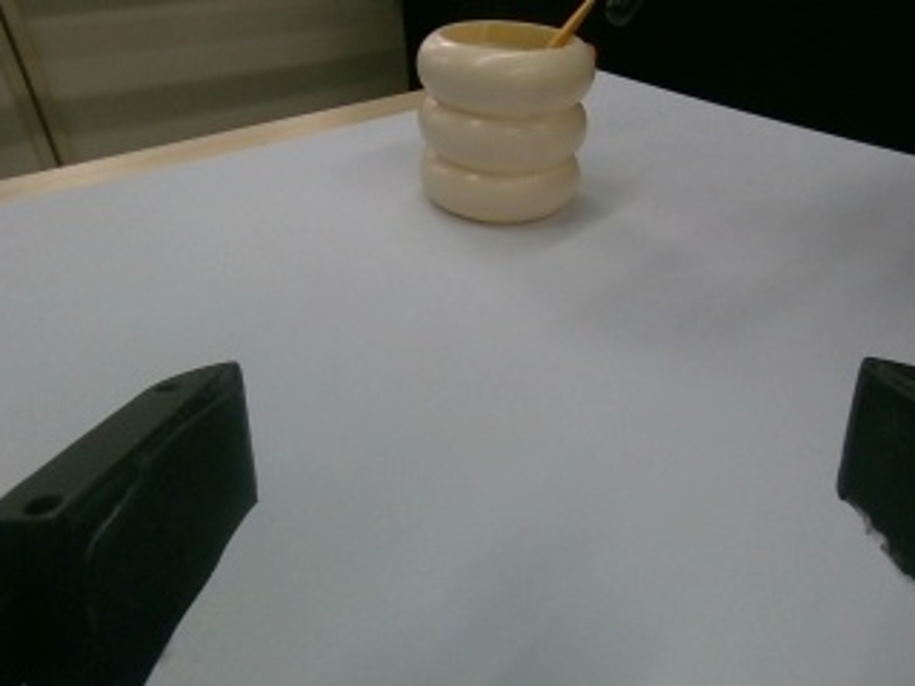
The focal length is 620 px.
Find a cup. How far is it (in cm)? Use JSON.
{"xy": [507, 84], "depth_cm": 32.6}
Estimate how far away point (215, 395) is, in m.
0.080
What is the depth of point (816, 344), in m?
0.295
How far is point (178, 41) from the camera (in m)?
1.411
